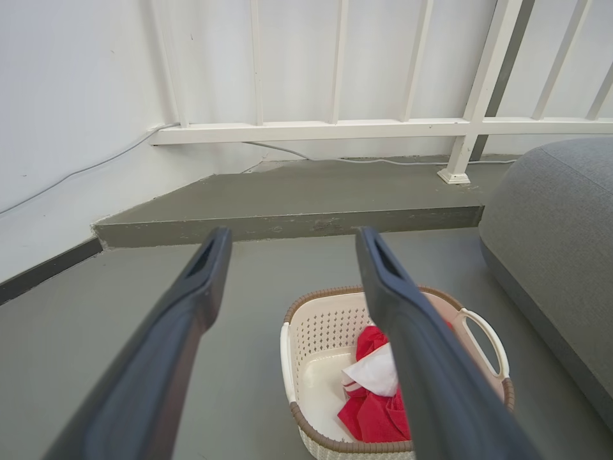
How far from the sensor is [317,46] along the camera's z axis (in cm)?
92.6

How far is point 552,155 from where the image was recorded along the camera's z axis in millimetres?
565

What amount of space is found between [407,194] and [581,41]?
2.115 ft

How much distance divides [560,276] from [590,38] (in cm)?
80.6

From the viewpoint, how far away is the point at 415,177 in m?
1.003

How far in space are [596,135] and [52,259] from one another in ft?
5.106

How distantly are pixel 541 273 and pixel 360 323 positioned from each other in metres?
0.317

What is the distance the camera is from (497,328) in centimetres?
64.1

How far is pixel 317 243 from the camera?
834mm

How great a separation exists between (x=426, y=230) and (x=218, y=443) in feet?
2.323

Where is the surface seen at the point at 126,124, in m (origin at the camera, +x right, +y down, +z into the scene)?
(-0.422, -0.247, 0.688)

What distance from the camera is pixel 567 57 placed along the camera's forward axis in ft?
2.670

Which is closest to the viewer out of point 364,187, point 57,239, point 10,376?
point 10,376

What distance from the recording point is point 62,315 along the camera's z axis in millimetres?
610

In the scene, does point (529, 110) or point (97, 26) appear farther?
point (529, 110)

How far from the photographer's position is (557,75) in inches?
33.08

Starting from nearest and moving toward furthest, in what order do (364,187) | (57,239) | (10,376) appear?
(10,376), (57,239), (364,187)

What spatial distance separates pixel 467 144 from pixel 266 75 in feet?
2.071

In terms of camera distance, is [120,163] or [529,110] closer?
[120,163]

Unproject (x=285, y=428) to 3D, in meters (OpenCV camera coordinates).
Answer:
(-0.033, 0.305, 0.482)

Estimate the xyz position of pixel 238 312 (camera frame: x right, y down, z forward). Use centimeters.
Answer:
(-14.2, 17.1, 64.5)

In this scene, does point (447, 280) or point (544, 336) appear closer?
point (544, 336)

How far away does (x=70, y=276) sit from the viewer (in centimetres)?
69.4
